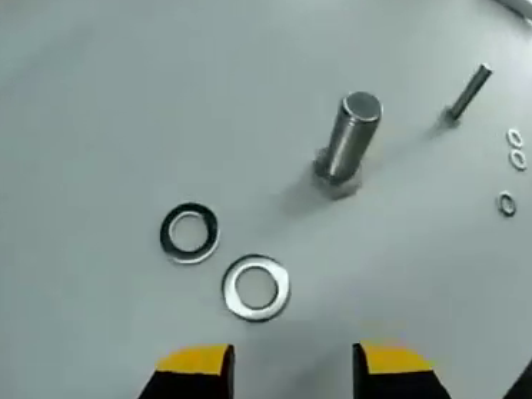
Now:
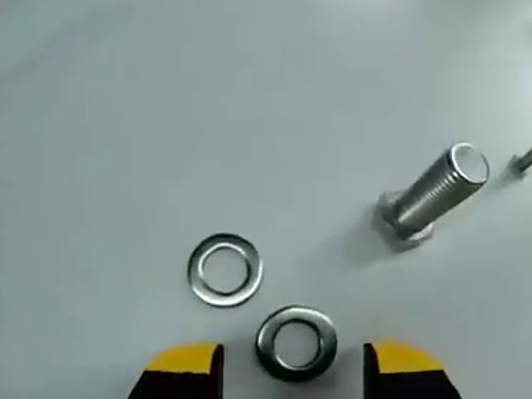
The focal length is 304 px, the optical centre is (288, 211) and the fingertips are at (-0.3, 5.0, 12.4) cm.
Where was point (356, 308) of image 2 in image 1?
[303, 252]
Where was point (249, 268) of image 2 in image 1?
[210, 228]
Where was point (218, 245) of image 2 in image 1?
[182, 213]
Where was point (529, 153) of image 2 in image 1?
[459, 101]
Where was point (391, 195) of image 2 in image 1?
[321, 151]
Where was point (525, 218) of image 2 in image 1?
[463, 162]
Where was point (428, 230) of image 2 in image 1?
[356, 178]
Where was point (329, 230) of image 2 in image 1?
[273, 188]
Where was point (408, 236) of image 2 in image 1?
[339, 185]
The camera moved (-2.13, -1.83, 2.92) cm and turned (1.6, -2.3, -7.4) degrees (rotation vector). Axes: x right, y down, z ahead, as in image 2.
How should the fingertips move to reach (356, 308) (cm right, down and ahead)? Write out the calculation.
Same point in image 1: (303, 252)
Lens distortion: too large to triangulate
Depth by eye ~ 13.9 cm
Right of the camera ~ 3.3 cm
Down from the camera ~ 4.7 cm
From the fingertips = (right, down, depth) - fingertips = (3.3, 4.7, 13.9) - (-0.3, 5.0, 12.4) = (3.6, -0.3, 1.5) cm
Would the fingertips close on that exact spot? maybe
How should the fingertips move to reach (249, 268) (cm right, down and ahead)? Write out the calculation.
Same point in image 1: (210, 228)
Lens distortion: small
Without the rotation = (210, 228) rotated by (-1.6, 2.3, 7.4) degrees = (221, 227)
Disparity in y = 227 - 268 = -41 px
Pixels from centre = 227 - 211 = 16 px
Depth = (focal length * move down - pixels from centre * move ahead) / disparity = (304 * (-1.83) - 16 * 2.92) / (-41) = (-556.32 - 46.72) / (-41) = -603.04 / (-41) = 14.7 cm
Right of the camera = (x - centre x) * depth / focal length = (249 - 288) * 14.7 / 304 = -1.9 cm
Down from the camera = (y - centre y) * depth / focal length = (268 - 211) * 14.7 / 304 = 2.8 cm
From the fingertips = (right, down, depth) - fingertips = (-1.9, 2.8, 14.7) - (-0.3, 5.0, 12.4) = (-1.6, -2.2, 2.3) cm
Would the fingertips close on that exact spot? no
